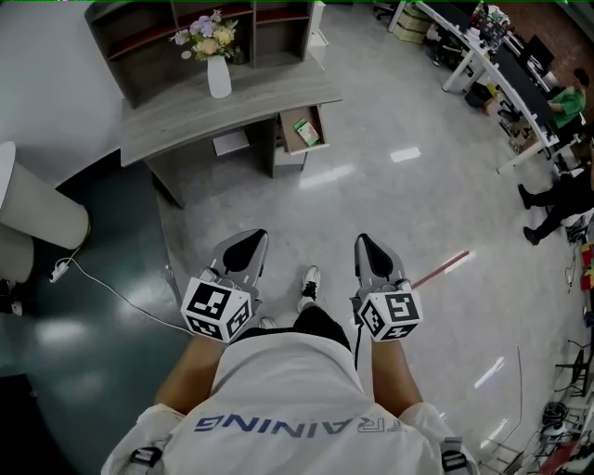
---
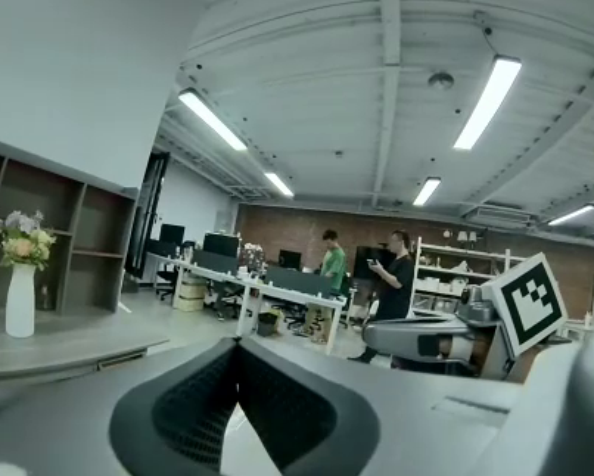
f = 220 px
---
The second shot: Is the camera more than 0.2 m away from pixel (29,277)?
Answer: Yes
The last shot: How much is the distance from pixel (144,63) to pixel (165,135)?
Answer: 2.96 m
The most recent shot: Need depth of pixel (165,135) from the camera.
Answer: 3.21 m
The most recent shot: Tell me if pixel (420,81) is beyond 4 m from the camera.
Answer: No
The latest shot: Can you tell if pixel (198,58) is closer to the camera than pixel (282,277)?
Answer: Yes
